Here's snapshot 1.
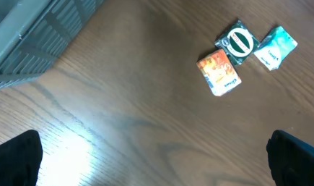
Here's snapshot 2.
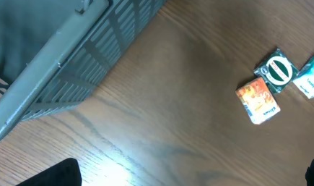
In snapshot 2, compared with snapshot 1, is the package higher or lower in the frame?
Lower
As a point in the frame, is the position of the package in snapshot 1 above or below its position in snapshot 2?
Above
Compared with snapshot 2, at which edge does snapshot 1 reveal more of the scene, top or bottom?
Bottom
